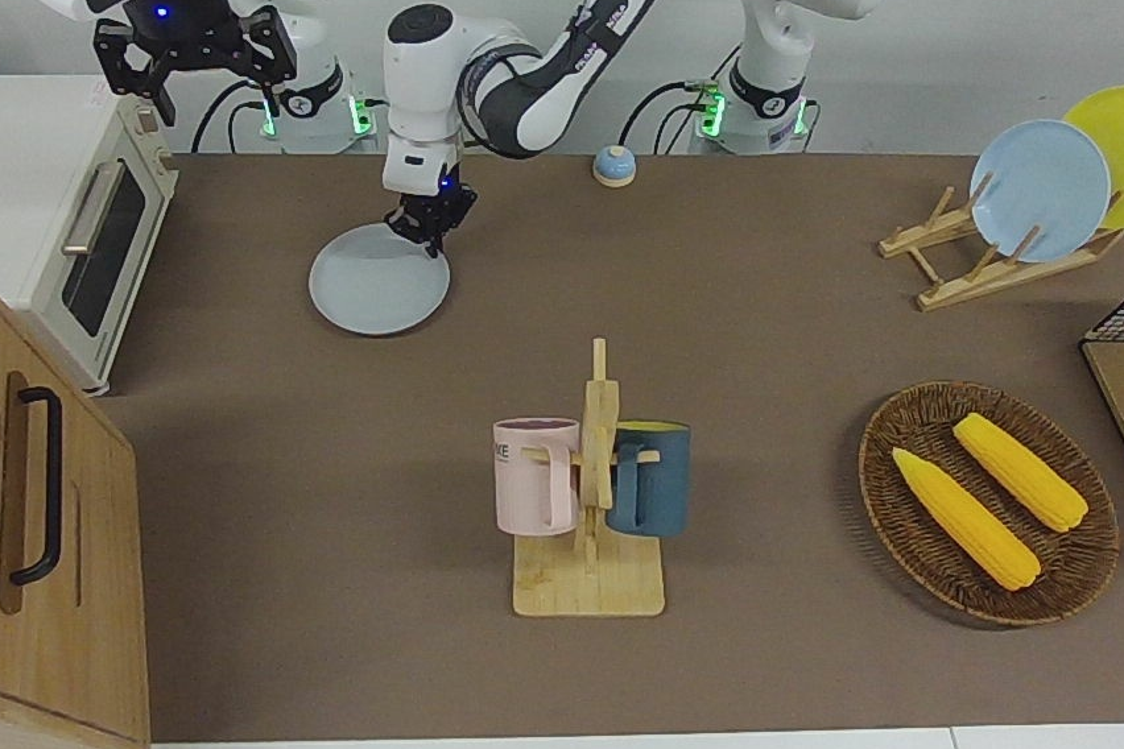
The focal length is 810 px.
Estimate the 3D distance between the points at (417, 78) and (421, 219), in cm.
23.3
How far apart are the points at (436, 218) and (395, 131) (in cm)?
17.1
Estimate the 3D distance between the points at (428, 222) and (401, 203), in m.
0.043
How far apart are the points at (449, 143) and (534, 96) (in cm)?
14.3
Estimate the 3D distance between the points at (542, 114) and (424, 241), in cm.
31.0
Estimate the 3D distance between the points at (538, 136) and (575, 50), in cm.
9.7
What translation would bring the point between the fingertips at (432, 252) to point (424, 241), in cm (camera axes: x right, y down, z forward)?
-0.5, -1.2, -3.7
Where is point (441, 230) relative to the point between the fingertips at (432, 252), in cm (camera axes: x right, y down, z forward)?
1.8, -2.8, -4.2
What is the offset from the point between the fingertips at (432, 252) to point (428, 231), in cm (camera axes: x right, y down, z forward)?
0.2, -2.5, -5.4
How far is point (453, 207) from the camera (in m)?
1.087
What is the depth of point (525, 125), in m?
0.852
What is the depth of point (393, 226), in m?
1.028
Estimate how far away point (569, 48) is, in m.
0.834
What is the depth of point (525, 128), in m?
0.854
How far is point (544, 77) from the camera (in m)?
0.838
